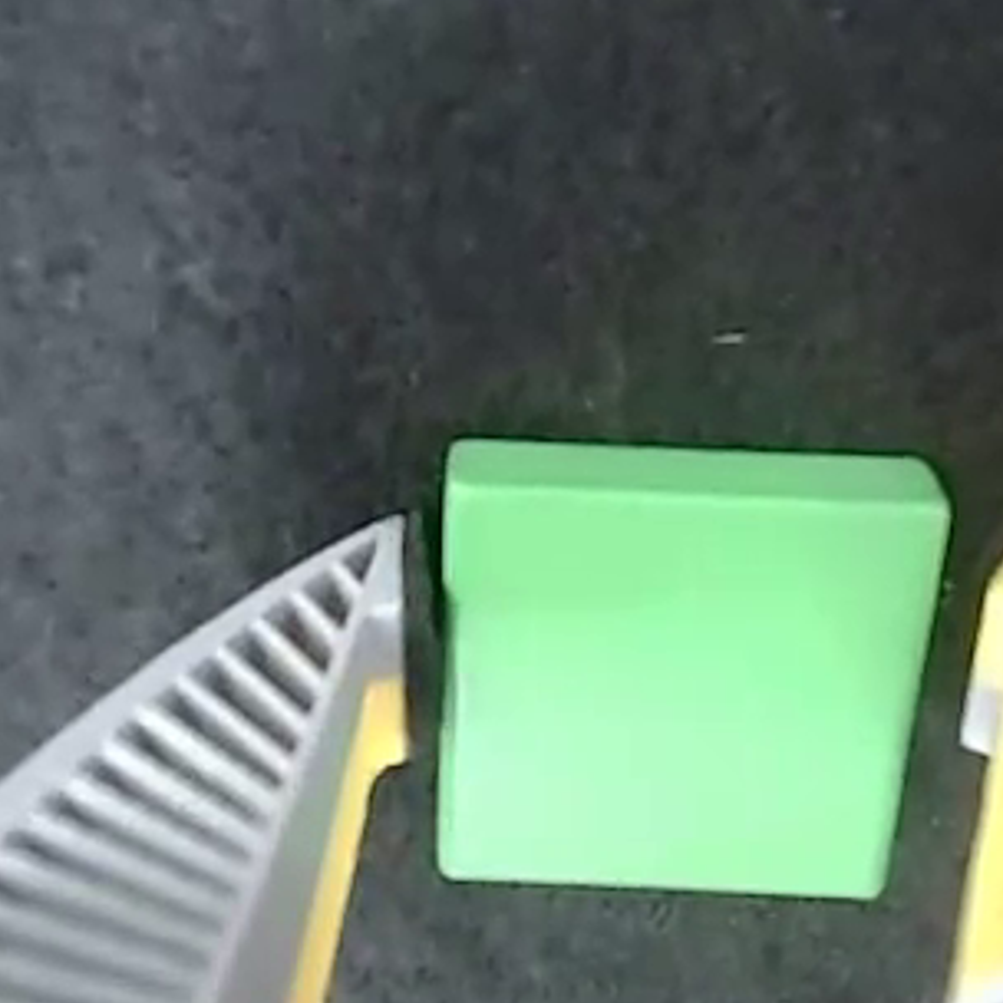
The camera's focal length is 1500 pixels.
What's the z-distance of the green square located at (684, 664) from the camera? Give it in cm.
Somewhere near 10.5 cm.
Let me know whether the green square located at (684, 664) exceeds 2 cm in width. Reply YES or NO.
YES
